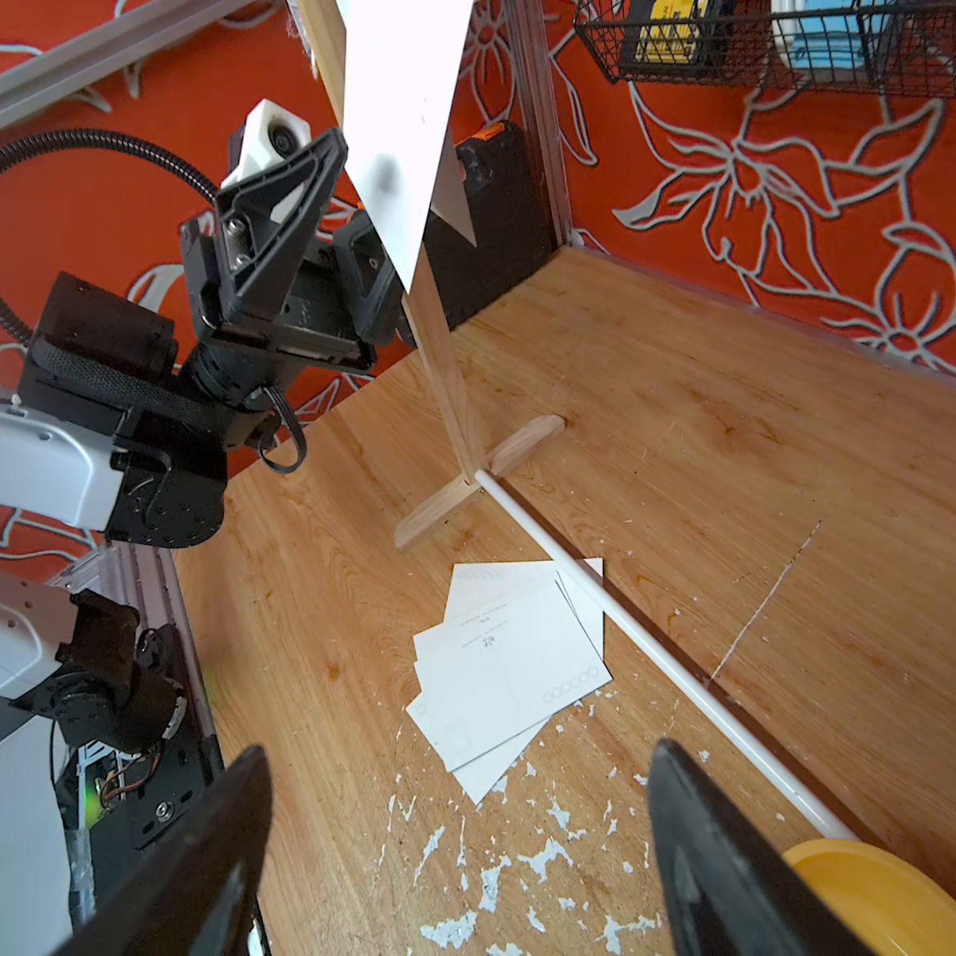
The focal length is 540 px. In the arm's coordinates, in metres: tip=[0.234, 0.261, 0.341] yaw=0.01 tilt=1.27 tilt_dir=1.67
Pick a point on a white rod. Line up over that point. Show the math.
White rod: at (710, 705)
Where the gripper would land: below the image
Offset right in the image ≈ 0.089 m
Offset up in the image ≈ 0.124 m
Image right, in the arm's axes = (cos(yaw), sin(yaw)) = (cos(0.01), sin(0.01)) = (1.000, 0.010)
Image up, in the arm's axes = (-sin(yaw), cos(yaw)) = (-0.010, 1.000)
Move = offset right × image right + offset up × image up = 0.089 × (1.000, 0.010) + 0.124 × (-0.010, 1.000) = (0.088, 0.125) m
Target = tip + move = (0.234, 0.261) + (0.088, 0.125) = (0.322, 0.386) m
Length of the move = √(0.088² + 0.125²) = 0.153 m
Lined up already (within 0.02 m)? 0.153 ≥ 0.02, so no
